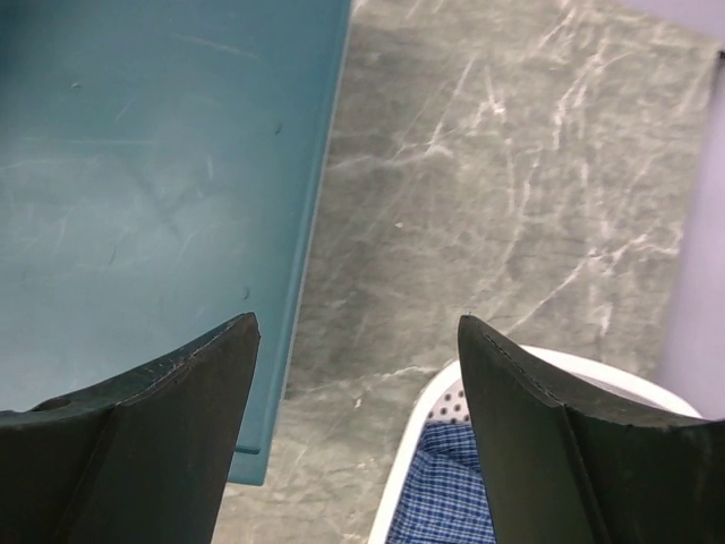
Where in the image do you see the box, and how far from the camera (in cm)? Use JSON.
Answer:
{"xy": [147, 170], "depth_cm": 20.4}

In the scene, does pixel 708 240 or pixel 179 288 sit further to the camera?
pixel 708 240

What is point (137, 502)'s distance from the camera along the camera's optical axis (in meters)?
0.075

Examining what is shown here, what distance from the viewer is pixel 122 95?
20.5cm

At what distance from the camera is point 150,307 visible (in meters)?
0.201

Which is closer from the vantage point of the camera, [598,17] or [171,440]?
[171,440]

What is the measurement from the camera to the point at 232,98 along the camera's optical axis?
21.1 cm

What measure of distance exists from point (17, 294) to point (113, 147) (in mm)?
77

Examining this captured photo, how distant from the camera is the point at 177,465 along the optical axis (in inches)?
3.53

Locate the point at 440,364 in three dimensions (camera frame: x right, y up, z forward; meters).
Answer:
(0.058, -0.081, 0.381)

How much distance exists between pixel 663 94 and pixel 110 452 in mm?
521

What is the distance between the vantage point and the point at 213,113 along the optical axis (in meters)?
0.209

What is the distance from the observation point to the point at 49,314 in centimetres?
19.5

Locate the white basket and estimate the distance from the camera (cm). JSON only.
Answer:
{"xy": [399, 470], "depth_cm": 28.7}

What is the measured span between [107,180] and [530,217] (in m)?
0.330

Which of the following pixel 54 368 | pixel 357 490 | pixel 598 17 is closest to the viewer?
pixel 54 368

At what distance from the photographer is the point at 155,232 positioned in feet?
0.667

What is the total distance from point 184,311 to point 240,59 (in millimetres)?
122

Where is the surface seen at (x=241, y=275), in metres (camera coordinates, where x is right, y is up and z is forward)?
(-0.060, -0.003, 0.207)
